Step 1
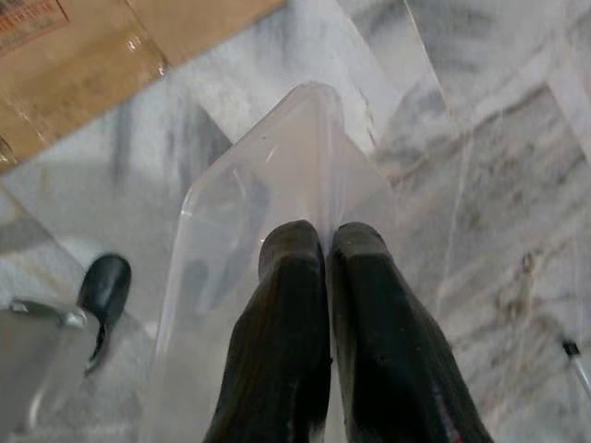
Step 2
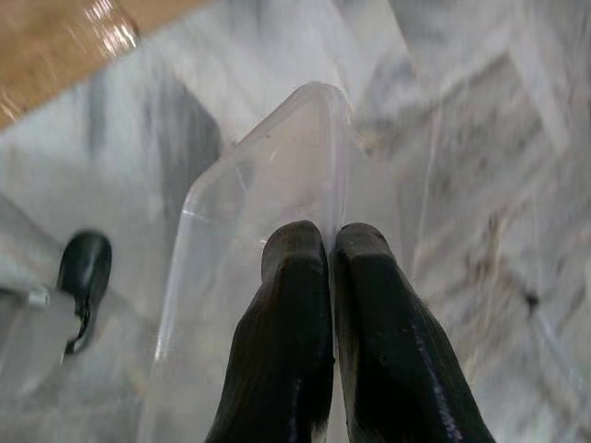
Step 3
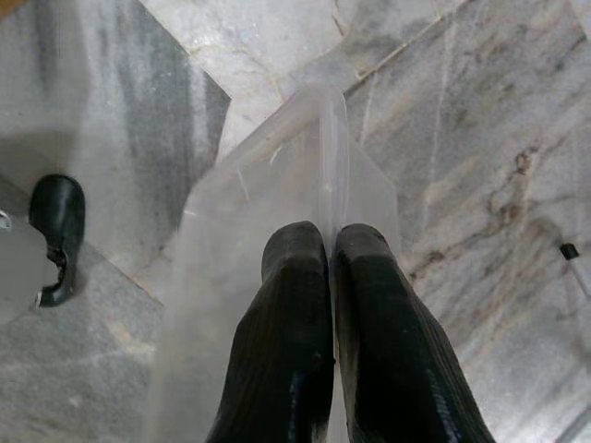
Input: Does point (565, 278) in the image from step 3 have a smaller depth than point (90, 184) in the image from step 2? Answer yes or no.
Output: No.
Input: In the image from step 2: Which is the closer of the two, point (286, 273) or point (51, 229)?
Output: point (286, 273)
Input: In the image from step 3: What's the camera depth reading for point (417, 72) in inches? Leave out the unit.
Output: 26.6
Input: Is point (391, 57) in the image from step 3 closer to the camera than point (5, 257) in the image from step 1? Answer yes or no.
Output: No.
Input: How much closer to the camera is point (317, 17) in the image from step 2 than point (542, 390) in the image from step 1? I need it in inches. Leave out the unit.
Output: 7.2
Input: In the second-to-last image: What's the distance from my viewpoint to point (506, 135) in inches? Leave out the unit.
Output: 35.1
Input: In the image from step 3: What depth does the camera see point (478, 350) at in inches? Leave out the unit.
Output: 32.2
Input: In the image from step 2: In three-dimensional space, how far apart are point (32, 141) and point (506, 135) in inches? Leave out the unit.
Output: 38.2
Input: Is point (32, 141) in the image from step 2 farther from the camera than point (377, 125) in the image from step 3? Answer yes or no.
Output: No.
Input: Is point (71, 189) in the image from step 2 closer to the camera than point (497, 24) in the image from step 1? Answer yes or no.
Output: Yes.
